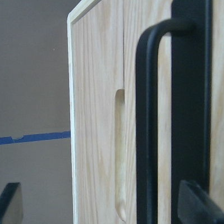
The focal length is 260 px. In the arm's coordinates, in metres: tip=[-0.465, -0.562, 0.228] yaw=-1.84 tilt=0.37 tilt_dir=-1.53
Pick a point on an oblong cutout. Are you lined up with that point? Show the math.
Oblong cutout: pixel (119, 155)
Going straight down, the gripper lands at: (38, 140)
Offset right in the picture ≈ 0.054 m
Offset up in the picture ≈ 0.001 m
Picture right, in the arm's axes = (cos(yaw), sin(yaw)) = (cos(-1.84), sin(-1.84)) = (-0.266, -0.964)
Picture up, in the arm's axes = (-sin(yaw), cos(yaw)) = (0.964, -0.266)
Move = offset right × picture right + offset up × picture up = 0.054 × (-0.266, -0.964) + 0.001 × (0.964, -0.266) = (-0.013, -0.052) m
Target = tip + move = (-0.465, -0.562) + (-0.013, -0.052) = (-0.478, -0.614) m
Length of the move = √((-0.013)² + (-0.052)²) = 0.054 m
Lined up (within 0.02 m)? 0.054 ≥ 0.02, so no
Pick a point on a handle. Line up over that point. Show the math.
Handle: pixel (146, 161)
Going straight down, the gripper lands at: (38, 140)
Offset right in the picture ≈ 0.016 m
Offset up in the picture ≈ 0.022 m, after correcting for the viewing angle (in raw pixels, the point is below the landing spot)
Picture right, in the arm's axes = (cos(yaw), sin(yaw)) = (cos(-1.84), sin(-1.84)) = (-0.266, -0.964)
Picture up, in the arm's axes = (-sin(yaw), cos(yaw)) = (0.964, -0.266)
Move = offset right × picture right + offset up × picture up = 0.016 × (-0.266, -0.964) + 0.022 × (0.964, -0.266) = (0.017, -0.021) m
Target = tip + move = (-0.465, -0.562) + (0.017, -0.021) = (-0.448, -0.583) m
Length of the move = √(0.017² + (-0.021)²) = 0.027 m
Lined up before the move (within 0.02 m)? 0.027 ≥ 0.02, so no
